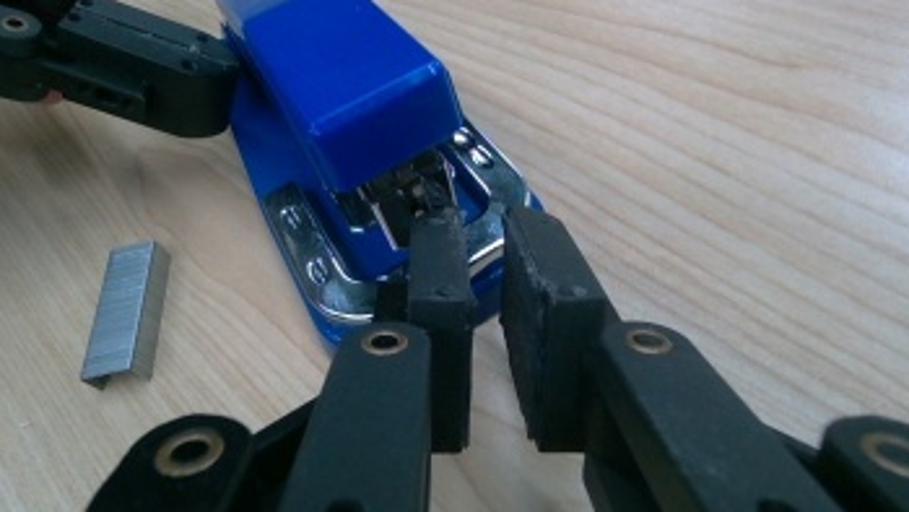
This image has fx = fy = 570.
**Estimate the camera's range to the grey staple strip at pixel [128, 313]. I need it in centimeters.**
13.4

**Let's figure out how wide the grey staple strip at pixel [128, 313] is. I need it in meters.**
0.015

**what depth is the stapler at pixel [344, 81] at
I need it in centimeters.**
8.6

